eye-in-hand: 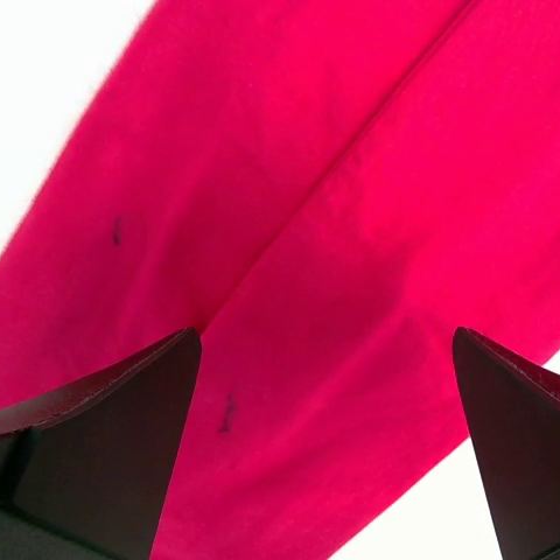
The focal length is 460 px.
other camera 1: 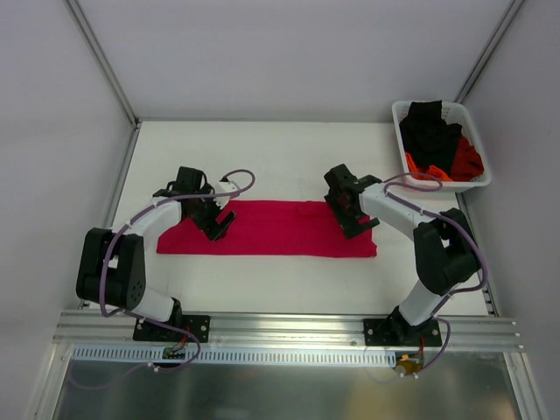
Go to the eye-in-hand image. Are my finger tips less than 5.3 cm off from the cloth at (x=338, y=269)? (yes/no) Yes.
